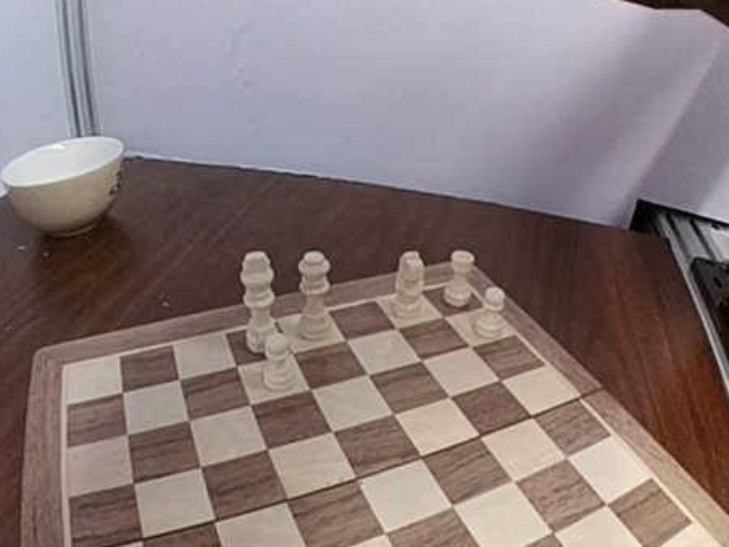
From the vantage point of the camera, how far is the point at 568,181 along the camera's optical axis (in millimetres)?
548

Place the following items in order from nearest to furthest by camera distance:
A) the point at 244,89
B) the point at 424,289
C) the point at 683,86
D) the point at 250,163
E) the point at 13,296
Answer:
1. the point at 424,289
2. the point at 13,296
3. the point at 683,86
4. the point at 244,89
5. the point at 250,163

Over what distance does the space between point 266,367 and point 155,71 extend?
510 millimetres

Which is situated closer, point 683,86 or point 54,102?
point 683,86

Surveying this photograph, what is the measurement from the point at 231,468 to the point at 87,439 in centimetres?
7.3

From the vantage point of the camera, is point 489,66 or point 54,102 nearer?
point 489,66

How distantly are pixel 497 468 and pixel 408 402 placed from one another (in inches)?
2.17

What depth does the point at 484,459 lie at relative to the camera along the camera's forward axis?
0.736 feet

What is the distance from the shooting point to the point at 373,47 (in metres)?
0.540

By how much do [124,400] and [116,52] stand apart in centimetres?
55.2

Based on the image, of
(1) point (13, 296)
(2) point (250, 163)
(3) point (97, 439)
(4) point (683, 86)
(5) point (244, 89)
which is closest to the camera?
(3) point (97, 439)

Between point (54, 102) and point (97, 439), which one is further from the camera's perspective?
point (54, 102)

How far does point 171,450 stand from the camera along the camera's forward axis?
0.222 m

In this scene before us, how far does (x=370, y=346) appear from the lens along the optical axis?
0.290 meters

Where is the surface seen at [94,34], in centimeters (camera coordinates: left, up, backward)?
(36.0, 31.8, -61.5)

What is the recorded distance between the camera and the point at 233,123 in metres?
0.628

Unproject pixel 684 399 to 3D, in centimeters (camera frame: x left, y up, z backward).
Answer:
(-19.9, -7.7, -29.1)

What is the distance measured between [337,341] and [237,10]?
444 millimetres

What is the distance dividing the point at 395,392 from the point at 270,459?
71 mm

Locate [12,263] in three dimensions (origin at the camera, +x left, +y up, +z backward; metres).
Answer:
(0.303, 0.013, -0.401)

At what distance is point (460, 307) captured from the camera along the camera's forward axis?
0.324 meters

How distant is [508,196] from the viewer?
57.4 centimetres

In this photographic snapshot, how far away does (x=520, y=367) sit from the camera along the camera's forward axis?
10.96 inches
